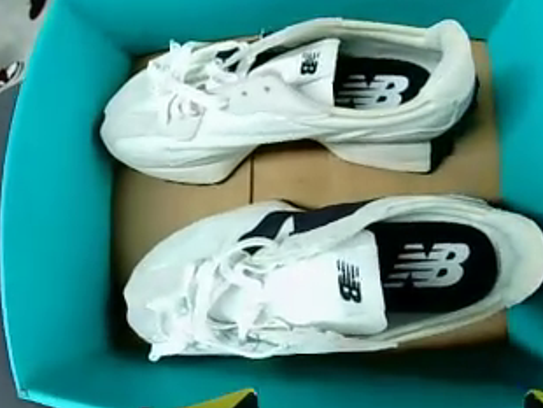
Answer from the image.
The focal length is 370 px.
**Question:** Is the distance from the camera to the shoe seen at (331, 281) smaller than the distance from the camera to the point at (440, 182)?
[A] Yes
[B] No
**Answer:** [A] Yes

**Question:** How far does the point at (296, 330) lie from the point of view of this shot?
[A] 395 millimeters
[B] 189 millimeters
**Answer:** [B] 189 millimeters

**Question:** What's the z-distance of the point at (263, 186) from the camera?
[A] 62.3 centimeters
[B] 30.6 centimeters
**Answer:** [B] 30.6 centimeters

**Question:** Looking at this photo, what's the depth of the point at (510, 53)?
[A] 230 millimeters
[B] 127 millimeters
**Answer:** [A] 230 millimeters

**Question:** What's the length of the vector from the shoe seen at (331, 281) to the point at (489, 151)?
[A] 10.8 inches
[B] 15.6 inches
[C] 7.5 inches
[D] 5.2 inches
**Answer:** [C] 7.5 inches

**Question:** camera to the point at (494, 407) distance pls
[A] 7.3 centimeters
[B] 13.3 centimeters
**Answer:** [B] 13.3 centimeters

